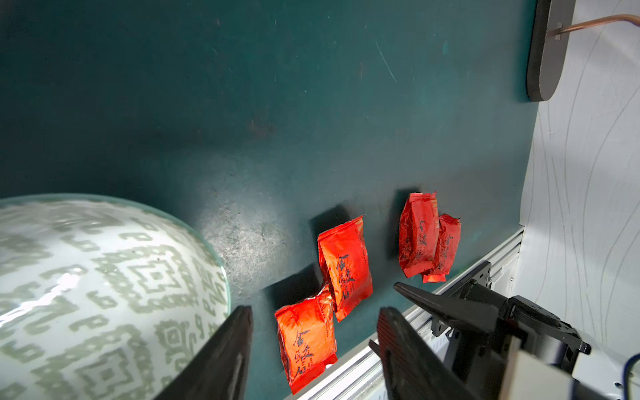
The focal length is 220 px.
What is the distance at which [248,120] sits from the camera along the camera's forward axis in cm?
15.9

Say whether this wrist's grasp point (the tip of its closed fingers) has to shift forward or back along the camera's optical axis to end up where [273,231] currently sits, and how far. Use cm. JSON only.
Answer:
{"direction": "forward", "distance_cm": 9.2}

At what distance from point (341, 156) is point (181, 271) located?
15.1 cm

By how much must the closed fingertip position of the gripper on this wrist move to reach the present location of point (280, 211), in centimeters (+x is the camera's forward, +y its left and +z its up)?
(9.2, 3.0, 3.7)

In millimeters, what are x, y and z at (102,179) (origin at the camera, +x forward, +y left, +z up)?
(124, 119, 7)

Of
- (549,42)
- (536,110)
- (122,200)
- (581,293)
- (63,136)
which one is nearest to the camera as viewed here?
(122,200)

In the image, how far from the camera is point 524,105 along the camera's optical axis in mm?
422

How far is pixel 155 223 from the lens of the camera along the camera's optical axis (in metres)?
0.108

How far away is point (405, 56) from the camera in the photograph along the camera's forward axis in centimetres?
23.1

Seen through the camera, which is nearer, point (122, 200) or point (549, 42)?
point (122, 200)

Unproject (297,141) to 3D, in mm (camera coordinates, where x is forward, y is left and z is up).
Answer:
(184, 15, 40)

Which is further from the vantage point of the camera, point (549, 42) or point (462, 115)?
point (549, 42)

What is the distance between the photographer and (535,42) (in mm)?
380

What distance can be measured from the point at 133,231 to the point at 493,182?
0.515m

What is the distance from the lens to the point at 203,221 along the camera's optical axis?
0.156 metres

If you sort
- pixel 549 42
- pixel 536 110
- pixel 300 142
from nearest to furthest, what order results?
1. pixel 300 142
2. pixel 549 42
3. pixel 536 110

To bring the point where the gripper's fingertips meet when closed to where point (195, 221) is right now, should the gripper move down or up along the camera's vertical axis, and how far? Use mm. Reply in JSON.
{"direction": "up", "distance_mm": 33}

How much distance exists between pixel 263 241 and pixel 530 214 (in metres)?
0.680

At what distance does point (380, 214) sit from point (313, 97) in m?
0.143

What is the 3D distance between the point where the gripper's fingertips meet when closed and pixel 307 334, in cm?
11.9

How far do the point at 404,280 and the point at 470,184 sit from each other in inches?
7.39

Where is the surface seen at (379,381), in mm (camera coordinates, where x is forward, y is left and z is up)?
(324, -91, -255)

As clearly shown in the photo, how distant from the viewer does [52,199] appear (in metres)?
0.077

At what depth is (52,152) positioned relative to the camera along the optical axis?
112 millimetres

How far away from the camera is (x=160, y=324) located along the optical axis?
0.136m

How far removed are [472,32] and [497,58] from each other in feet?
0.280

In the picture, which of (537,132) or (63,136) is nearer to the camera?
(63,136)
